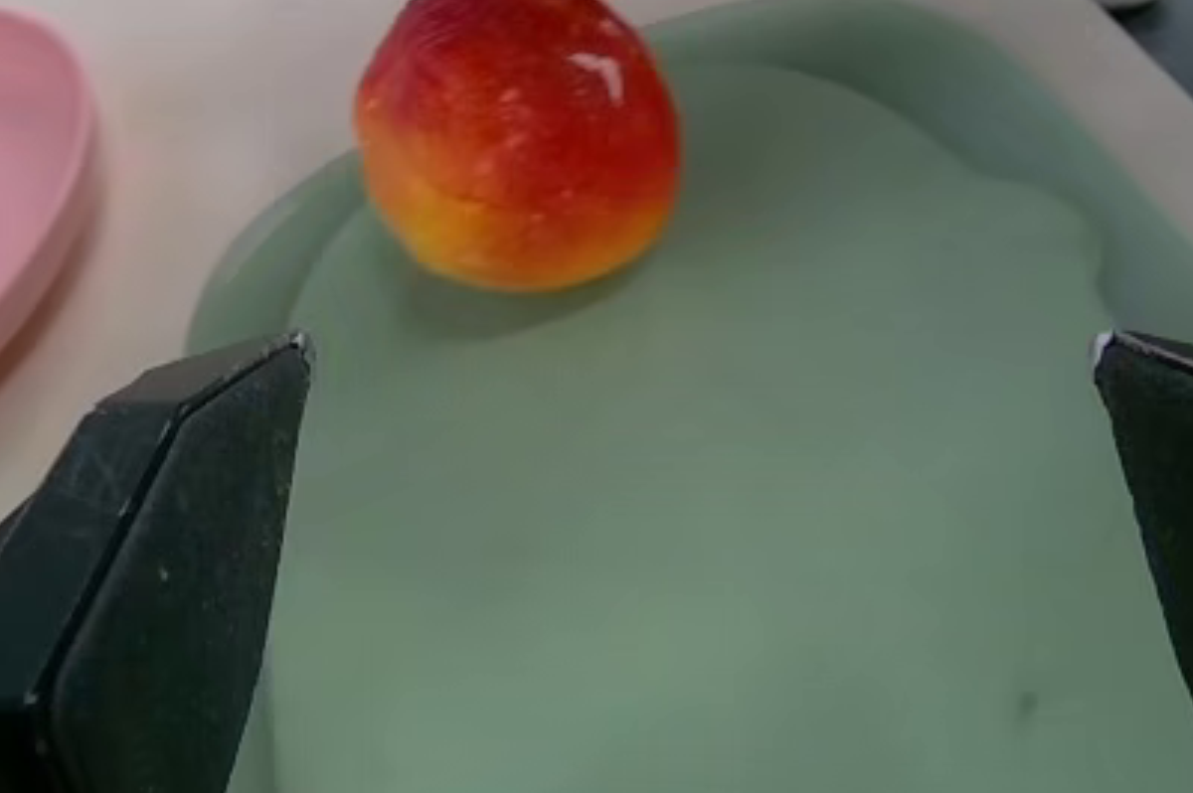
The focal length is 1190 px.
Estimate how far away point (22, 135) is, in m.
0.338
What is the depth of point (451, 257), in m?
0.232
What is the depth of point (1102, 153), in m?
0.253
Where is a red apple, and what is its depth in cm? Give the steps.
Location: (523, 132)
Endpoints: (378, 202), (655, 63)
Size in pixels = sqrt((655 - 378)**2 + (202 - 63)**2) = 310 px
Physical size ~ 6.1 cm
Distance from the camera = focal length * physical size / size in pixels = 1190 * 6.1 / 310 = 23.4 cm
